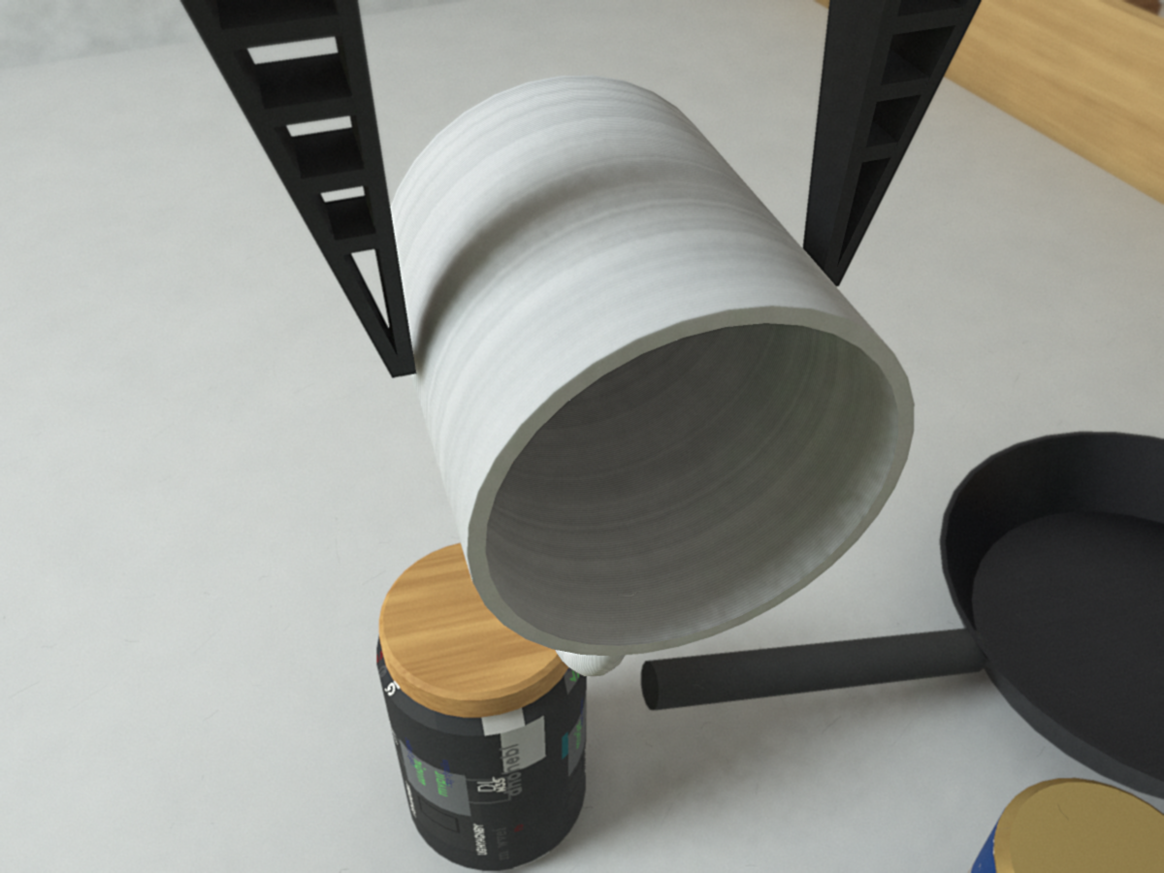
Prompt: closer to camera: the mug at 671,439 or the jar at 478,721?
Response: The mug is nearer the lens.

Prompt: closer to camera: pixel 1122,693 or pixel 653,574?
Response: Pixel 653,574 is nearer the lens.

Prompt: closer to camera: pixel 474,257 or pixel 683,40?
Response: Pixel 474,257 is nearer the lens.

